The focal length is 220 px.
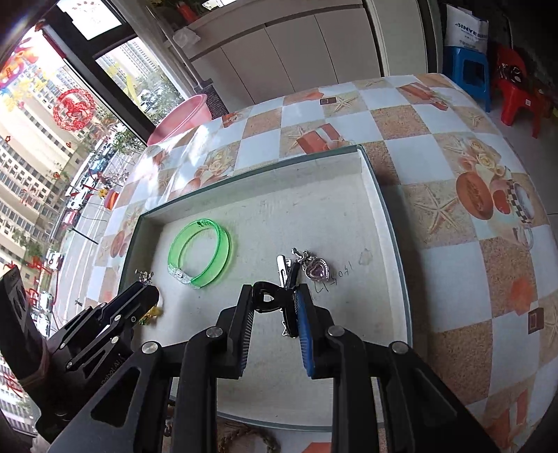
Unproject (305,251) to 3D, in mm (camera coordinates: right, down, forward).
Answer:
(26, 11, 172)

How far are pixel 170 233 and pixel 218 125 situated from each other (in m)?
0.237

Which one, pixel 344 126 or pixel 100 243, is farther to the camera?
pixel 100 243

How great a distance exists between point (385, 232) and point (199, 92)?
1.410 metres

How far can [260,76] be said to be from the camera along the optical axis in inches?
42.02

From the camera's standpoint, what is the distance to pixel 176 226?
0.264 meters

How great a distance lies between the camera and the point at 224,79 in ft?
3.552

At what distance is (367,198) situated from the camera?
0.178 metres

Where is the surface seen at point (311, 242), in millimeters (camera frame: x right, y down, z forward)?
(32, 3, 180)

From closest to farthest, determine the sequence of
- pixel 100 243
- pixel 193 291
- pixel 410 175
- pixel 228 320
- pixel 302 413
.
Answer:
pixel 228 320, pixel 302 413, pixel 410 175, pixel 193 291, pixel 100 243

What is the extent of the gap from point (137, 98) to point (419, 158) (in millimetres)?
1377

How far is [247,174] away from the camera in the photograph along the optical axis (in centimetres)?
20.7

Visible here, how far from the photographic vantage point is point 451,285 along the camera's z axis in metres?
0.118

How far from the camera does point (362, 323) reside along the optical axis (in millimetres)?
136

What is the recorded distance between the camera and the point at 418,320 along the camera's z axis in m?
0.121

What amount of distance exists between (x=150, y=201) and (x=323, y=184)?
11.65 inches

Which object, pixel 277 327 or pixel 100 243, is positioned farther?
pixel 100 243
